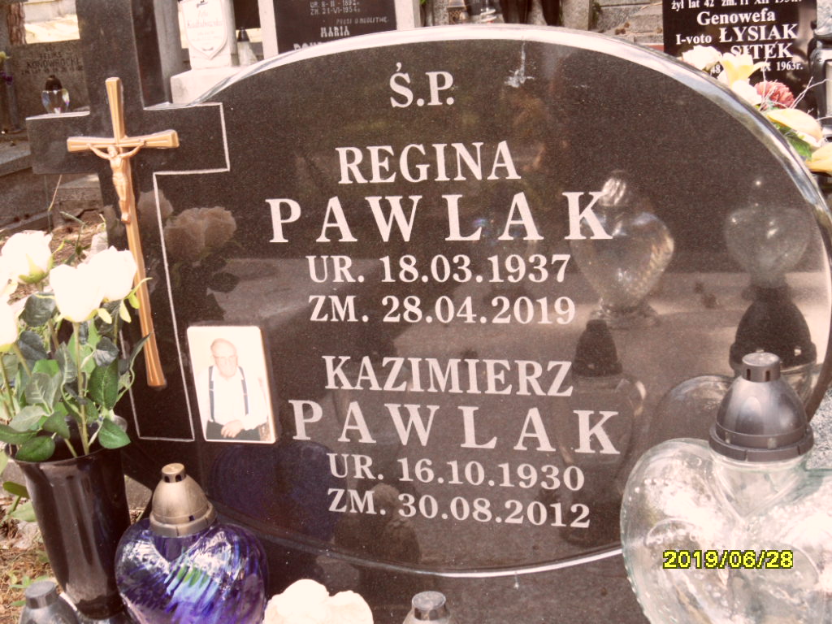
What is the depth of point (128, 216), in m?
1.412
